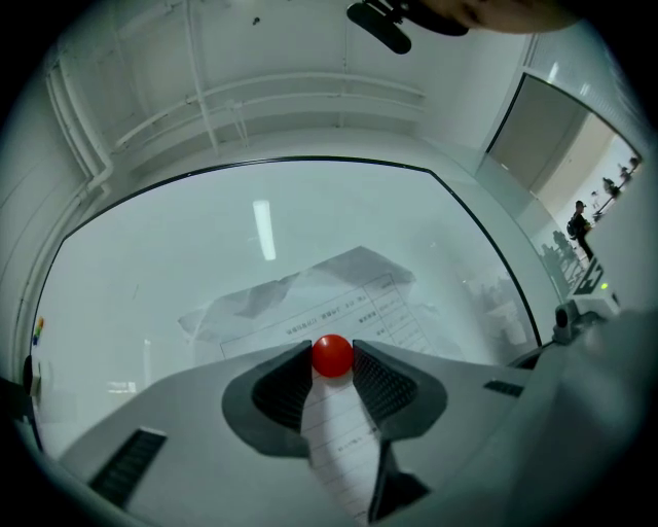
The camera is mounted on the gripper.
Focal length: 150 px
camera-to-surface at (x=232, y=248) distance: 0.15 m
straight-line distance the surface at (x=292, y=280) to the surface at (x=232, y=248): 0.08 m
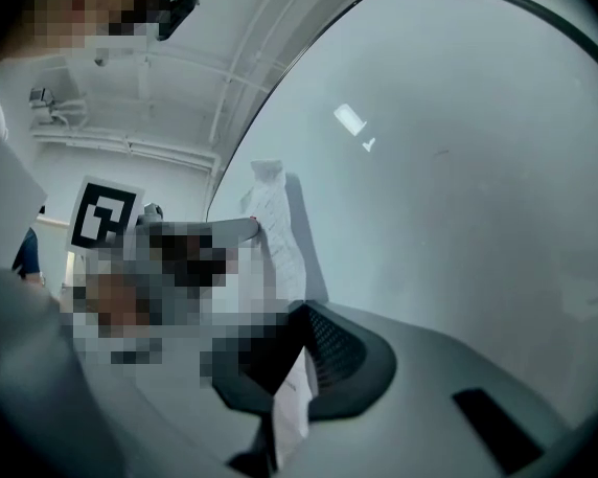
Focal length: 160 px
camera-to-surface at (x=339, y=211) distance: 0.12 m
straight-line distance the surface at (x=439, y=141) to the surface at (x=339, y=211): 0.08 m
